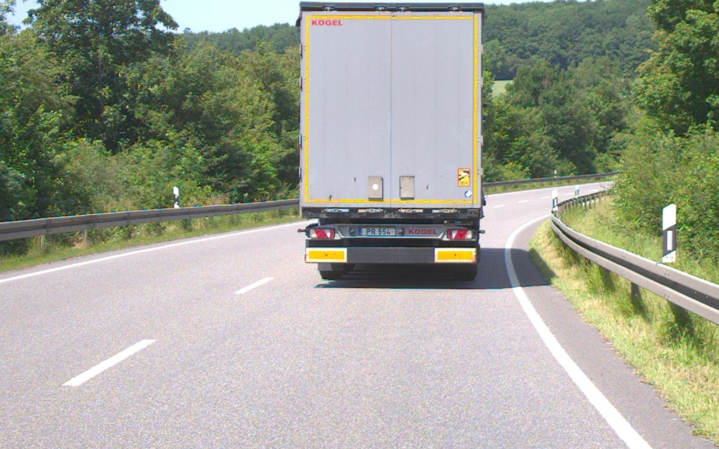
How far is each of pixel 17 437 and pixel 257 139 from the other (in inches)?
2637

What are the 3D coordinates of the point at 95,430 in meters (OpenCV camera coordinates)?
(-1.60, 1.24, 12.17)

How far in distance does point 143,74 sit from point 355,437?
2504 inches

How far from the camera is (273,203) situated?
65126 millimetres

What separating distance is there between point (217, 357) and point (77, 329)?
11.0 feet

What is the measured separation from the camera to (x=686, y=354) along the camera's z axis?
17319mm

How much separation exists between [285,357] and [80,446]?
6.06m

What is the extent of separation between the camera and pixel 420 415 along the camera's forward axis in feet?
43.3

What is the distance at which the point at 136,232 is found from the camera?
150 ft

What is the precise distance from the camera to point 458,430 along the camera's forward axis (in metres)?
12.4

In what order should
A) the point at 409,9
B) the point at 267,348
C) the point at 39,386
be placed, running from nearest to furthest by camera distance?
the point at 39,386 < the point at 267,348 < the point at 409,9

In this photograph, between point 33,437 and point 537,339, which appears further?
point 537,339

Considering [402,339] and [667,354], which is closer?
[667,354]

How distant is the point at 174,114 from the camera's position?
74.2m

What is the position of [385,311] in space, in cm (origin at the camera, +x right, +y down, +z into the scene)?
(30, 102, 2365)

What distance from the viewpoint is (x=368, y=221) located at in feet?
95.2

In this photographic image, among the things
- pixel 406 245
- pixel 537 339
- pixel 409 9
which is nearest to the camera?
pixel 537 339

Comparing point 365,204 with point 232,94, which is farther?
point 232,94

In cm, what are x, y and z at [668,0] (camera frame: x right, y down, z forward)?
(913, -656, 5887)

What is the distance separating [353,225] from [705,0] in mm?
34290

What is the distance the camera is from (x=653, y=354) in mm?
17190

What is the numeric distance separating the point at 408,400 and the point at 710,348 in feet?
13.5

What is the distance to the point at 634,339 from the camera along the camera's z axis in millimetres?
18696
